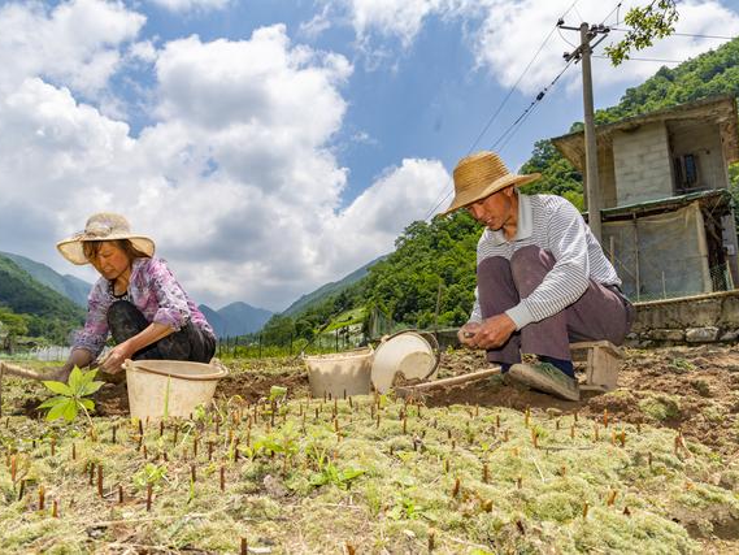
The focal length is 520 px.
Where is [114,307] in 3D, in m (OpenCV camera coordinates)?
(-1.63, 0.19, 3.26)

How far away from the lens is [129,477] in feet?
5.52

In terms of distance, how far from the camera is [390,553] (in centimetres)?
125

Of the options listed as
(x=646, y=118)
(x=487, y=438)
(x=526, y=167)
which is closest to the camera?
(x=487, y=438)

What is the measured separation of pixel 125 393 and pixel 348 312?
1430 inches

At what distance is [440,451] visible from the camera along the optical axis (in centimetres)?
193

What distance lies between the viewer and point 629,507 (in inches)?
62.8

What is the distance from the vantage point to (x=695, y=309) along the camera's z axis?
23.1 feet

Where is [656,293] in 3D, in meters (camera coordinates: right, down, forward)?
(7.97, 0.43, 14.63)

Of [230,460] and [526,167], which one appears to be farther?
[526,167]

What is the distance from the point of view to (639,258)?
15.0 m

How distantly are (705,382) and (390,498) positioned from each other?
2.73 m

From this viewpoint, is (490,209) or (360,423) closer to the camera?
(360,423)

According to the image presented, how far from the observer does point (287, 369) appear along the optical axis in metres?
6.04

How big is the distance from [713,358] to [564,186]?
2816 centimetres

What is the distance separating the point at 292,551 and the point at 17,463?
1167mm

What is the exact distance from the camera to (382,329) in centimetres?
1312

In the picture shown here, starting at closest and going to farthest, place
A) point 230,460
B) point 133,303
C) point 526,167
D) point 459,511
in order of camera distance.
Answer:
point 459,511 → point 230,460 → point 133,303 → point 526,167

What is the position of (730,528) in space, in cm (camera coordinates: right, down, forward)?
(111, 77, 163)

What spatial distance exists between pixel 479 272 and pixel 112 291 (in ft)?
7.94

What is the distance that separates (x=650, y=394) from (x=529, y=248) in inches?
39.0

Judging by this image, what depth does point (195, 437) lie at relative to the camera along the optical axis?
1.99m

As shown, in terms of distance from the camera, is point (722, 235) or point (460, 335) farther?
point (722, 235)
